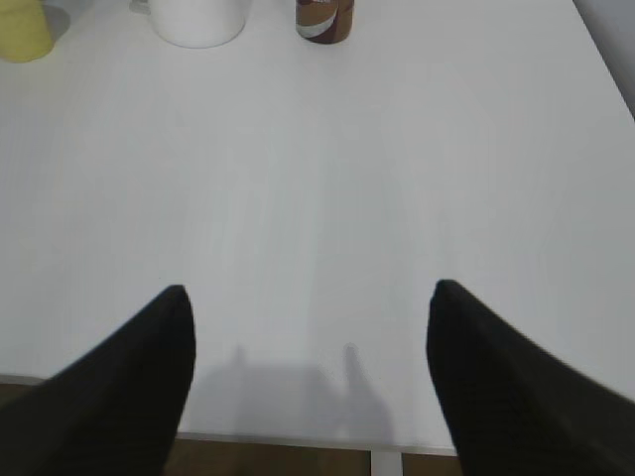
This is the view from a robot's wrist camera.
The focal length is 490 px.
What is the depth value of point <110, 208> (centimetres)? Roughly 34.5 centimetres.
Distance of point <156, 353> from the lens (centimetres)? Somewhere near 9.2 centimetres.
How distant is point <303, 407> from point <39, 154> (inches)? They're about 10.8 inches apart.
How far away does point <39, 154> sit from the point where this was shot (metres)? 0.372 metres from the camera.
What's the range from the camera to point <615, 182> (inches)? I'd estimate 14.6 inches.
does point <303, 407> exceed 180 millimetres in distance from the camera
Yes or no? Yes
